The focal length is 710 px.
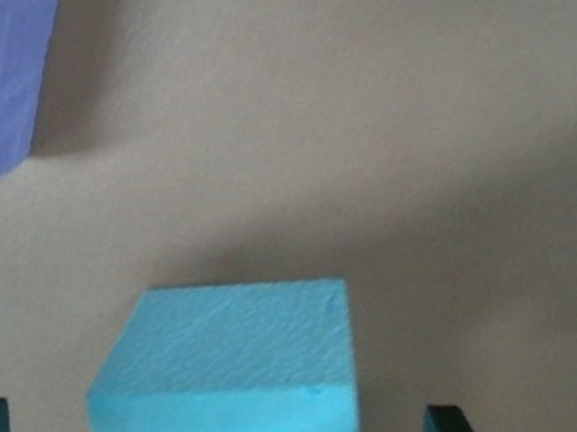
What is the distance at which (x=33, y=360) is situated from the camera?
0.719 feet

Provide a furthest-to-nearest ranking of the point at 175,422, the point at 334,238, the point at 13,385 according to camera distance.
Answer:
the point at 13,385 → the point at 334,238 → the point at 175,422

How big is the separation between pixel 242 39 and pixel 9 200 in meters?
0.084

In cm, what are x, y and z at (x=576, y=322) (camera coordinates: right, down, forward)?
(8.2, 3.0, 20.6)

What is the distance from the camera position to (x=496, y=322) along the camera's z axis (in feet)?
0.679

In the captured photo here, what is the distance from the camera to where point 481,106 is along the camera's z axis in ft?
0.619

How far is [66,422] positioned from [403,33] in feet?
0.517

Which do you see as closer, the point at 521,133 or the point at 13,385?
the point at 521,133

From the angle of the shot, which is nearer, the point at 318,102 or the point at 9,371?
the point at 318,102

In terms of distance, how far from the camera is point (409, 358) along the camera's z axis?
0.212 metres

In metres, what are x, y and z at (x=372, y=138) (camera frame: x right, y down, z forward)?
(0.023, -0.021, 0.193)

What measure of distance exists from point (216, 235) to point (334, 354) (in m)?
0.058

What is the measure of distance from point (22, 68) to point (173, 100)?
0.132 ft

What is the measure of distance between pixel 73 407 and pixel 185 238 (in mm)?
69

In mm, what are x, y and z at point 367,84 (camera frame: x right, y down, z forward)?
(21, -36, 189)

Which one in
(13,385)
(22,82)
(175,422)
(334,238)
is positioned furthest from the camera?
(13,385)

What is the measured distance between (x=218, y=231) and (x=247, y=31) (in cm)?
5.7

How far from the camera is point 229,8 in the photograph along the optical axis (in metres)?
0.184

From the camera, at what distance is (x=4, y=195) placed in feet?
0.667

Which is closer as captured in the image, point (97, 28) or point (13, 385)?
point (97, 28)

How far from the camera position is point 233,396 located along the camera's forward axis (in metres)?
0.151

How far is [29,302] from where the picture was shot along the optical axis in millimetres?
213

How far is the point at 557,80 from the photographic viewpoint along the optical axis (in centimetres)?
18.6
